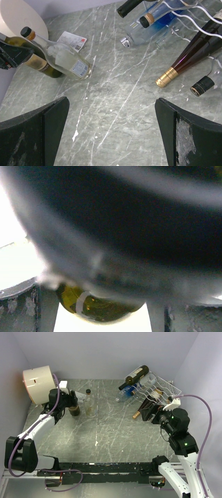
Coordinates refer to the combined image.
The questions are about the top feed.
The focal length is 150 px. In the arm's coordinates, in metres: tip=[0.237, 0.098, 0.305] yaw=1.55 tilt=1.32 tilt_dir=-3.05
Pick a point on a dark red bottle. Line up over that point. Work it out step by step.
Dark red bottle: at (193, 48)
Where the gripper would land: (160, 132)
Gap right in the image: about 0.115 m
Gap up in the image: about 0.199 m
Image right, in the arm's axes = (cos(yaw), sin(yaw)) = (cos(1.55), sin(1.55)) = (0.021, 1.000)
Image up, in the arm's axes = (-sin(yaw), cos(yaw)) = (-1.000, 0.021)
Move = gap right * image right + gap up * image up = 0.115 * (0.021, 1.000) + 0.199 * (-1.000, 0.021) = (-0.197, 0.119) m
Goal = tip + move = (0.237, 0.098) + (-0.197, 0.119) = (0.040, 0.217) m
Length of the move = sqrt((-0.197)^2 + 0.119^2) = 0.230 m
Lined up before moving (within 0.02 m)? 0.230 >= 0.02, so no
